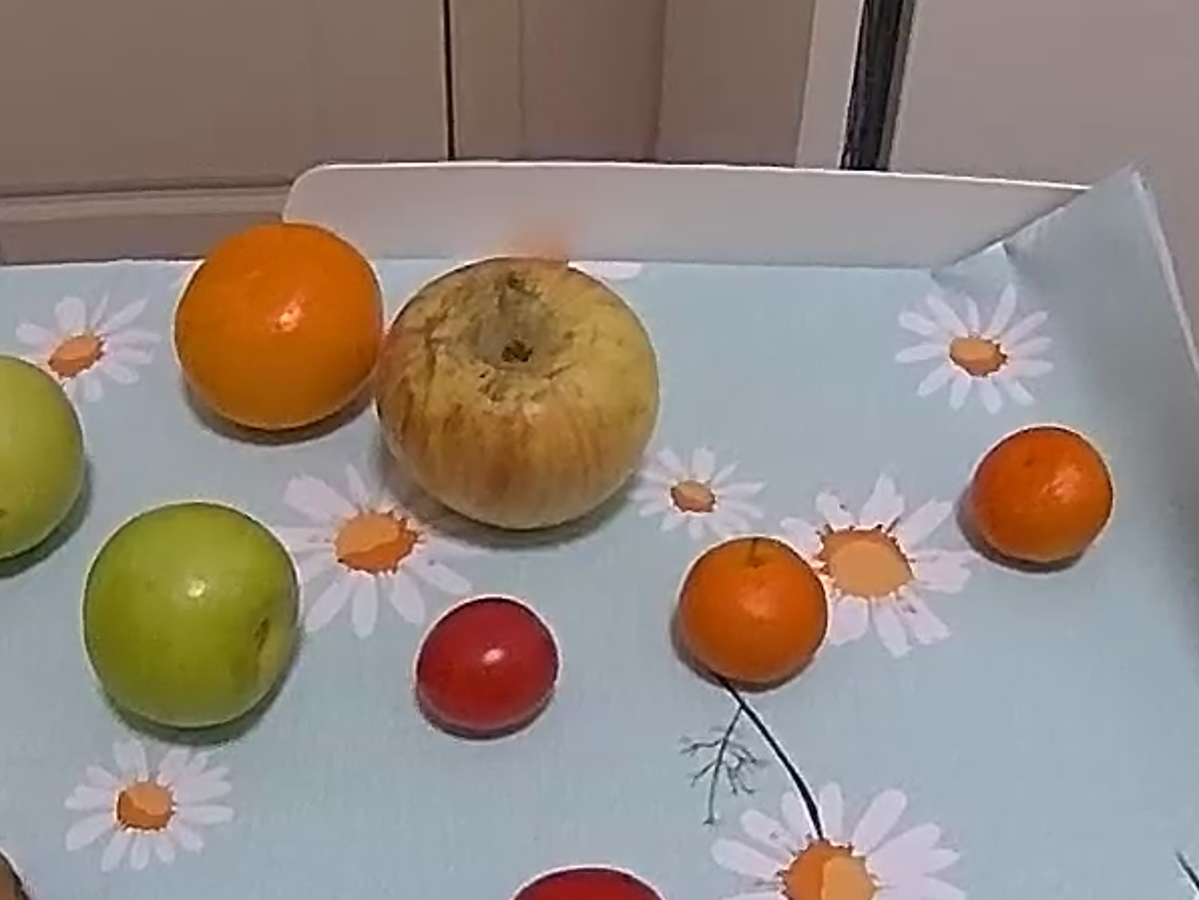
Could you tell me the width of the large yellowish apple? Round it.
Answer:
3 inches
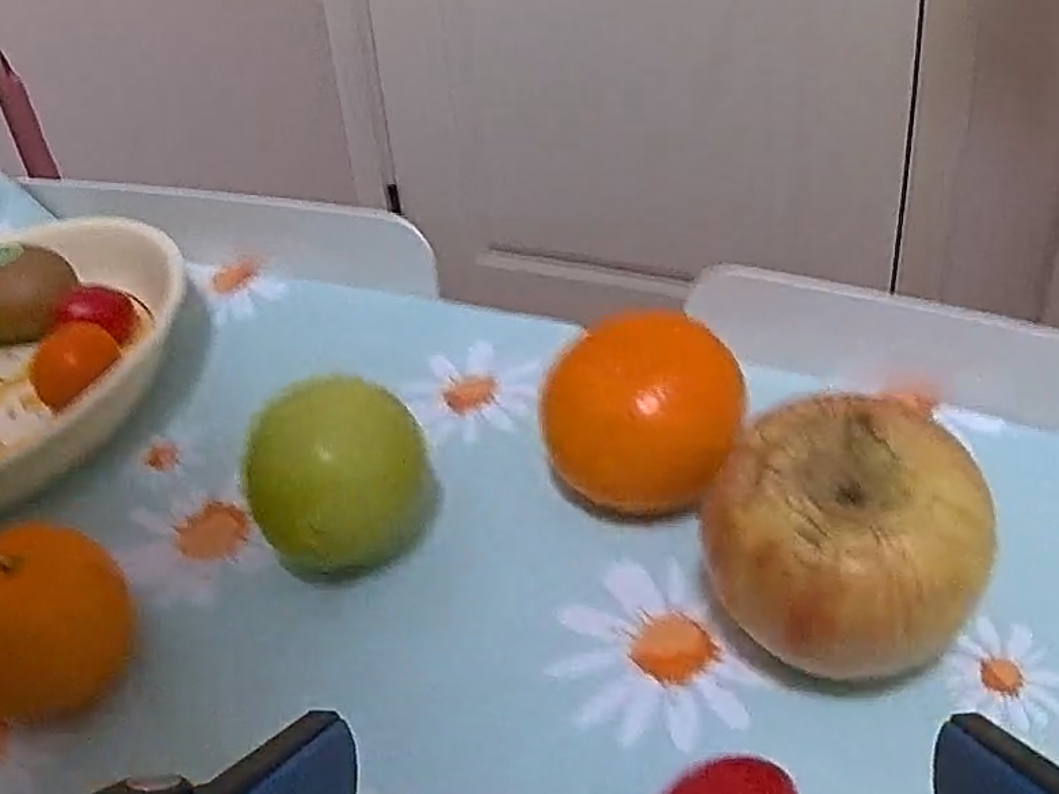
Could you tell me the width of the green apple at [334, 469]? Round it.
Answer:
2 inches
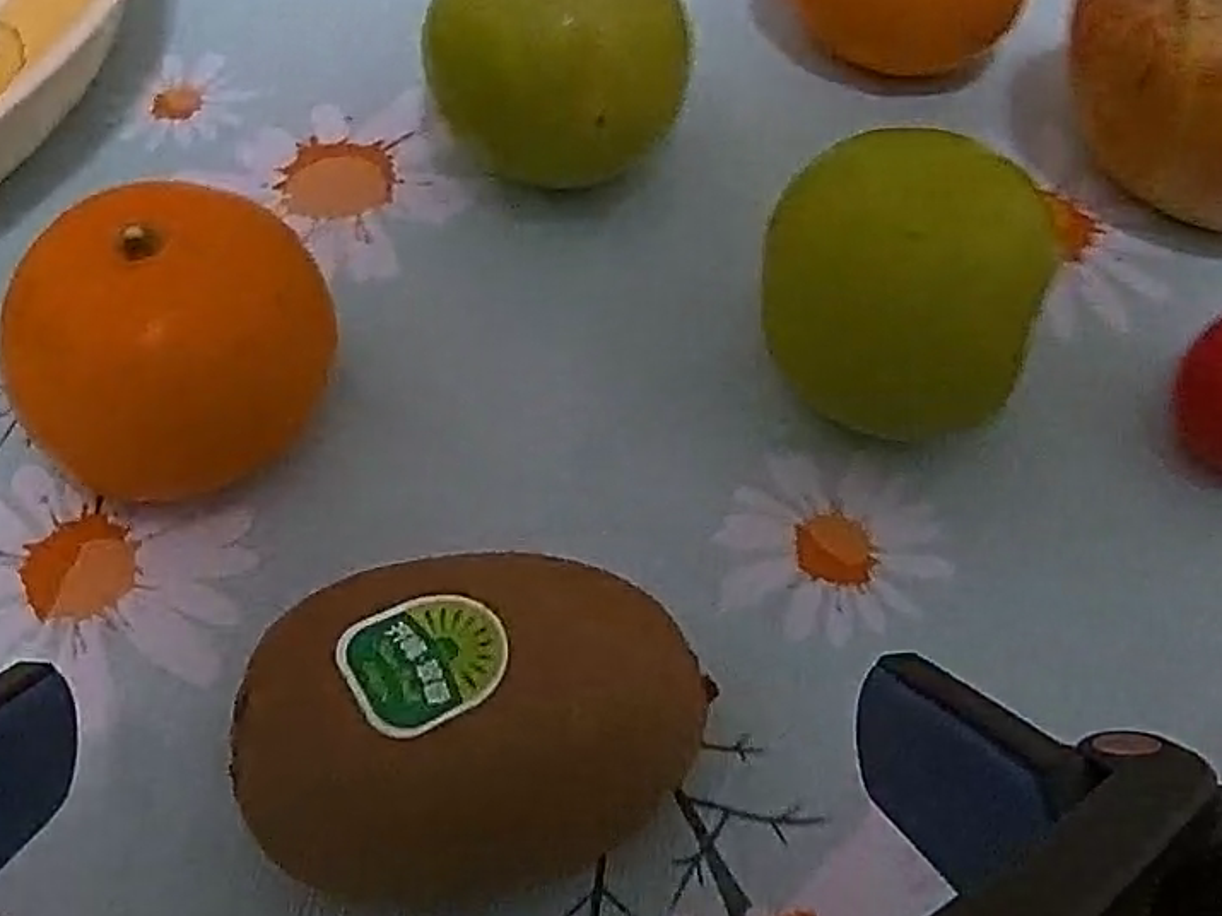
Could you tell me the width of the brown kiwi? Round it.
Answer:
2 inches
